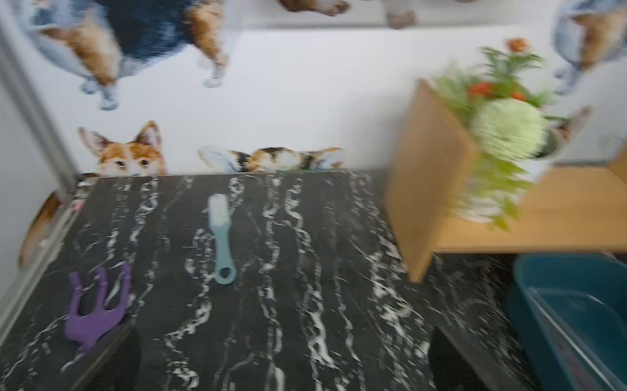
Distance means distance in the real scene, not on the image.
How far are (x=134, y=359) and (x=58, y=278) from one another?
44.3cm

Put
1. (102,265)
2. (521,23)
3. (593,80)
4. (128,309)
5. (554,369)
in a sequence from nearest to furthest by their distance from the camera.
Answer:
(554,369), (128,309), (102,265), (521,23), (593,80)

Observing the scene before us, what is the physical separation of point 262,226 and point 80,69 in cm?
38.0

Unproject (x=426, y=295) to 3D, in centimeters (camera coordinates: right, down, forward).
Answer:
(15.1, 12.5, 45.1)

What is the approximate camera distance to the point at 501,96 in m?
0.371

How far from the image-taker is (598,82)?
1.952ft

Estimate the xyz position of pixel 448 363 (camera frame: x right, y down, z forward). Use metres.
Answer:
(0.037, 0.043, 0.094)

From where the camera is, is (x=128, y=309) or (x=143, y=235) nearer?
(x=128, y=309)

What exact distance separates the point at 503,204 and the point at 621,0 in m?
0.415

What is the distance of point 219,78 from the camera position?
500 millimetres

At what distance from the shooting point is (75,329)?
367 millimetres

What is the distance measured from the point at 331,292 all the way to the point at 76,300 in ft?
1.110

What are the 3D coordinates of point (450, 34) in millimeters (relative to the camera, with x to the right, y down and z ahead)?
(220, -248, 506)

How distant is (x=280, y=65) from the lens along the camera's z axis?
502 mm

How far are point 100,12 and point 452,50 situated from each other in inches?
21.87

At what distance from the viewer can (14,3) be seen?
0.381m

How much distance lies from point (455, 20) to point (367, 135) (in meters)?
0.225

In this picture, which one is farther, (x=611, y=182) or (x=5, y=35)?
(x=611, y=182)

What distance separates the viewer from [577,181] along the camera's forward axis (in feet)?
1.697

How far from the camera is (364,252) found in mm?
491

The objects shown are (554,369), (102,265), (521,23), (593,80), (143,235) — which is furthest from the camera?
(593,80)

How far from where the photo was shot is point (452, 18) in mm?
491
